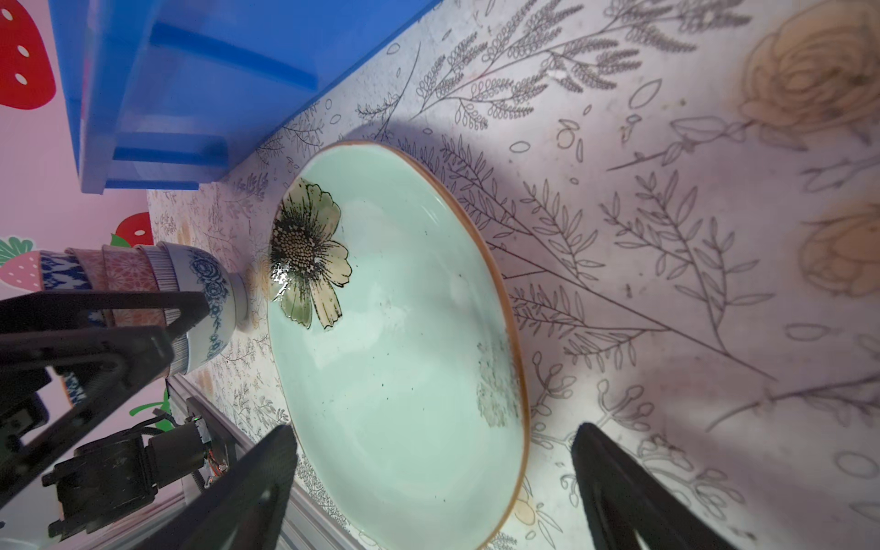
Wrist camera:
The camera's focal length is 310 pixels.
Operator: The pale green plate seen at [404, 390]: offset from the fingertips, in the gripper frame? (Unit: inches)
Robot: Left: 0.5 inches, down: 1.5 inches, forward: 2.2 inches
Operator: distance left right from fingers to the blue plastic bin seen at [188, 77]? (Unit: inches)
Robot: Left: 4.5 inches
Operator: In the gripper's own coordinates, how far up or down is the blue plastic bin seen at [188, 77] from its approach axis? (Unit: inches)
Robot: Up: 3.8 inches
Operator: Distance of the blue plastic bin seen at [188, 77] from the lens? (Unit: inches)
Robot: Roughly 5.7 inches
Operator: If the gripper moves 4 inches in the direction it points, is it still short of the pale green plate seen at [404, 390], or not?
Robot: Nope
